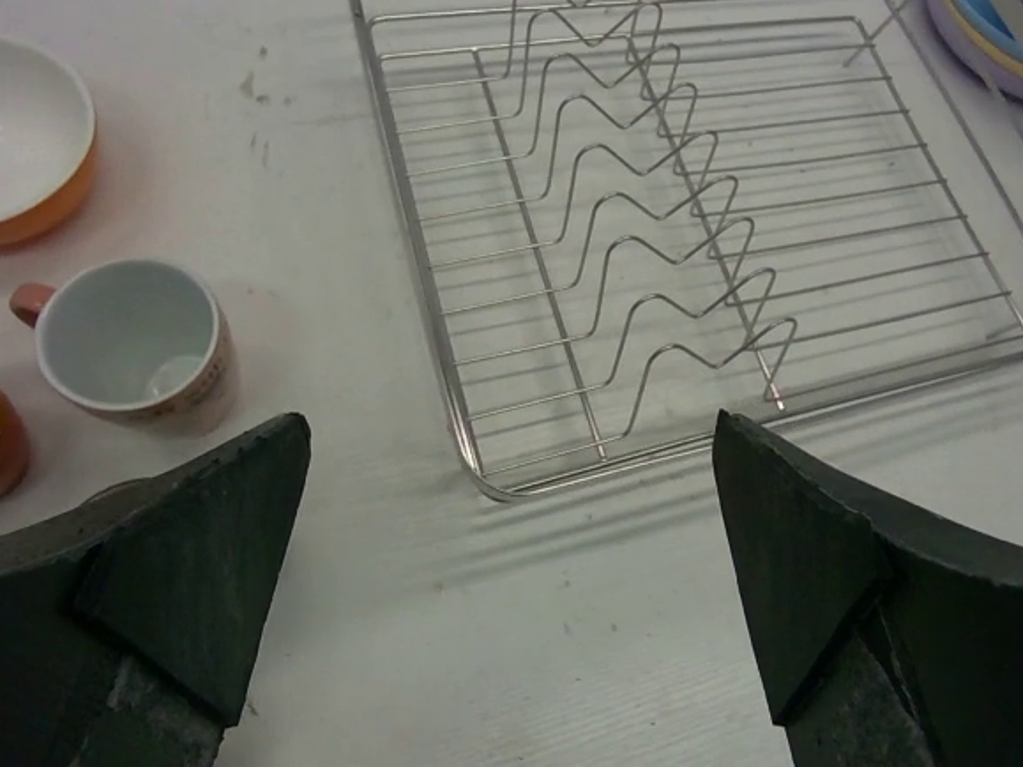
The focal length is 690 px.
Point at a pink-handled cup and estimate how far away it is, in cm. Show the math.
Location: (135, 343)
Edges: (122, 260), (122, 421)
Size in the image = 421 - 260 = 161 px
Actual size: about 6.8 cm
Distance = focal length * actual size / size in the image = 690 * 6.8 / 161 = 29.1 cm
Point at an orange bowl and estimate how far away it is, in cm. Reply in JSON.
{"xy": [20, 140], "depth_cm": 37.1}
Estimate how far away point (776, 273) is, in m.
0.446
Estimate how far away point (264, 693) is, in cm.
31.2
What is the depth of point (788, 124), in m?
0.495
